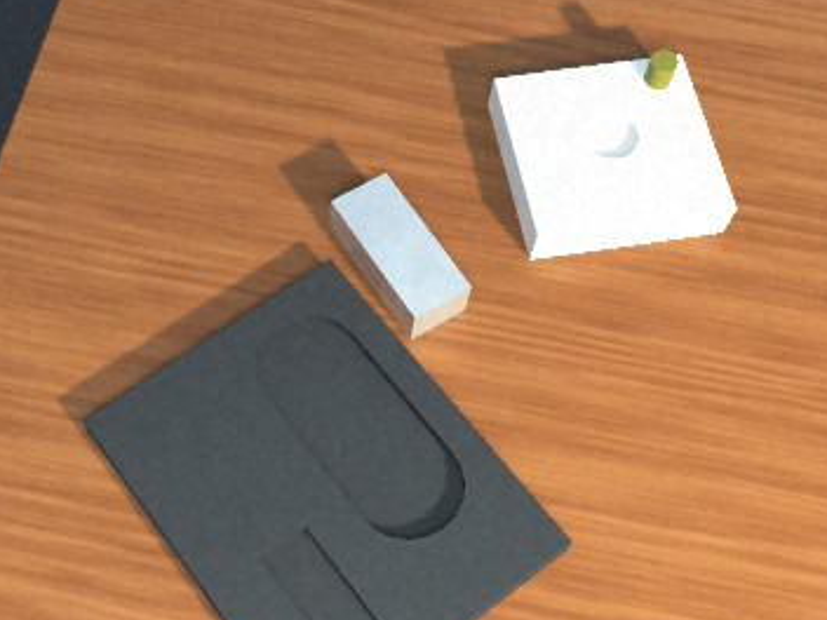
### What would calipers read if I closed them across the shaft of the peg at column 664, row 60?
1.2 cm

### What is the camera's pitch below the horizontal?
63°

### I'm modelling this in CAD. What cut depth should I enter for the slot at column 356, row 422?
0.6 cm

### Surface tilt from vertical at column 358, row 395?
90°

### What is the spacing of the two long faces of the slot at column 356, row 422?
4.5 cm

